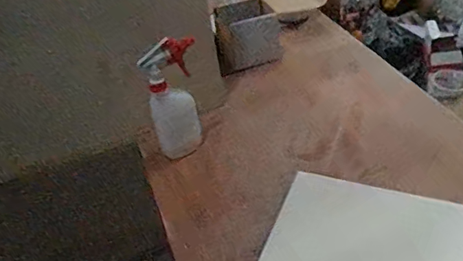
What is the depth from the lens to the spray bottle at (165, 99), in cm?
85.5
